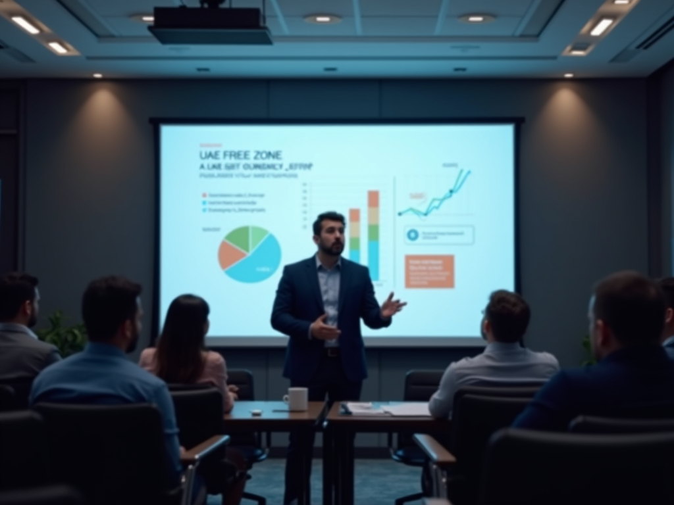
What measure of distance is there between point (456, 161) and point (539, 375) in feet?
15.1

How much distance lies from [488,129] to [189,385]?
16.4 feet

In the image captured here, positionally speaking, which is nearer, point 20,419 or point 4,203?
point 20,419

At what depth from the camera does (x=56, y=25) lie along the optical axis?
670cm

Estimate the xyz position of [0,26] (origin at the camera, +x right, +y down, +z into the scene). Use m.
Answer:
(-2.42, -1.63, 6.69)

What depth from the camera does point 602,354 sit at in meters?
2.37

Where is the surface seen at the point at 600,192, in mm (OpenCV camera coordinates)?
(2302, -520, 8094)

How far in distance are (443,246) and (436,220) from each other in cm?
24

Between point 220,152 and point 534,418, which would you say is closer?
point 534,418

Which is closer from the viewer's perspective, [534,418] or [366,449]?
[534,418]

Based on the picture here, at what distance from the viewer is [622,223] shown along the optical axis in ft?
26.5

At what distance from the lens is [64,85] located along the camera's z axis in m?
8.20

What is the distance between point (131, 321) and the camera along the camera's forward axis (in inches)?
112

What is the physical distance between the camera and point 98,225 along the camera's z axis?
816cm

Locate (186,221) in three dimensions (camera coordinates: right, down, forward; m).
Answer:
(-1.30, -0.27, 8.02)

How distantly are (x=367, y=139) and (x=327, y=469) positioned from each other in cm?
421

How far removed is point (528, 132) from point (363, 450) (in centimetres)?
311

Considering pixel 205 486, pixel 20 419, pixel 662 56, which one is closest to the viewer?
pixel 20 419

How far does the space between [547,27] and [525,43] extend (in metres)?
0.44

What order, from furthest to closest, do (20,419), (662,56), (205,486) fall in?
(662,56)
(205,486)
(20,419)

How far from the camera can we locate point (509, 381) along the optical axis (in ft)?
11.7

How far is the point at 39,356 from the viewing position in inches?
157

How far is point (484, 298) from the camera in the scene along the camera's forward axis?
7.88 meters
